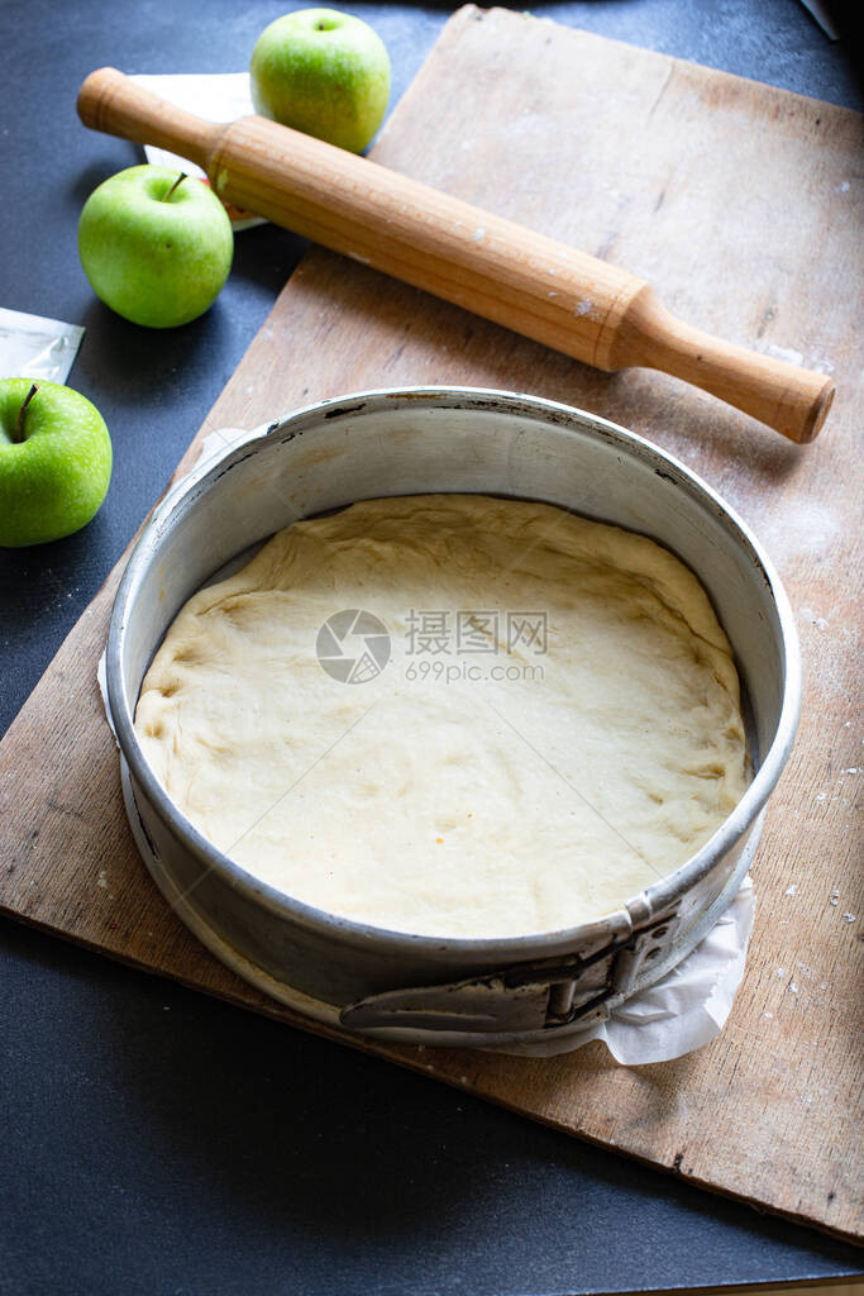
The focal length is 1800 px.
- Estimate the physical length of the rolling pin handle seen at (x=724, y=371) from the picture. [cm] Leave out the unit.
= 10.0
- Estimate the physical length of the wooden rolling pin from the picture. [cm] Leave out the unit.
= 37.6
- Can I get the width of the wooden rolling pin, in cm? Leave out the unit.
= 4.5
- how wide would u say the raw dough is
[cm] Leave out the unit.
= 24.1
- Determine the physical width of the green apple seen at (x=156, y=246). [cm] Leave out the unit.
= 7.5
